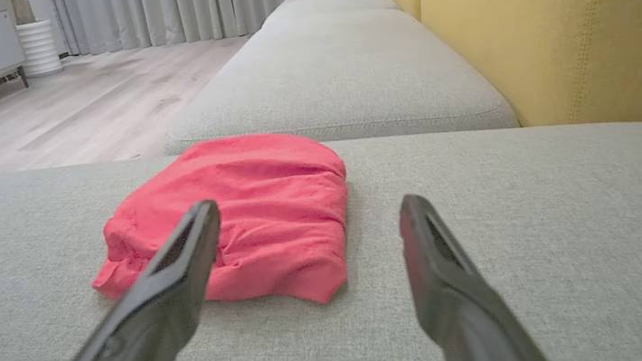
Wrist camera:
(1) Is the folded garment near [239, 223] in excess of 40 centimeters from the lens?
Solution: No
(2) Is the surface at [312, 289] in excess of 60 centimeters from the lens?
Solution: No
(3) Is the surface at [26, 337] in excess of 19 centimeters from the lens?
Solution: Yes
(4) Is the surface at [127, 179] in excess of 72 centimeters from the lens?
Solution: No
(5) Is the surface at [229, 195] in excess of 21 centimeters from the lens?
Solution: Yes
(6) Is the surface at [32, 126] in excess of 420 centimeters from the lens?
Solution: No
